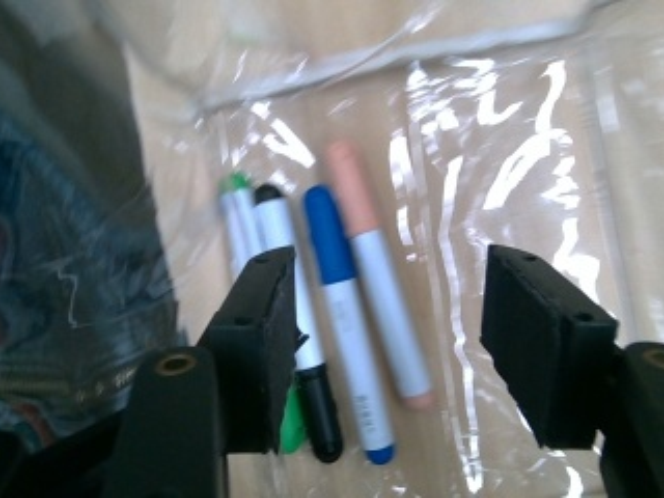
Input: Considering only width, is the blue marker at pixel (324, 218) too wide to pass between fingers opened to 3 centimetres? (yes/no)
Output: No.
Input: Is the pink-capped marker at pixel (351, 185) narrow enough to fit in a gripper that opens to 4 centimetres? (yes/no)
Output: Yes.
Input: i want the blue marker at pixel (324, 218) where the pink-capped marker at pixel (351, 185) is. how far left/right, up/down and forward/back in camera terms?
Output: Right 1.3 centimetres; up 1.7 centimetres; forward 0.8 centimetres.
